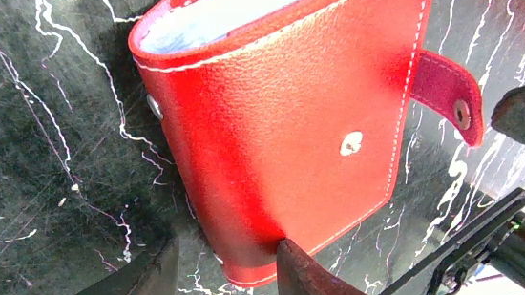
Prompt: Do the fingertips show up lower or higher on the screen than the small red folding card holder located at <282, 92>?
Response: lower

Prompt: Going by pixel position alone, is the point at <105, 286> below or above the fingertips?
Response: below

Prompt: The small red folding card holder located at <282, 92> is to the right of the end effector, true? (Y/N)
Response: Y

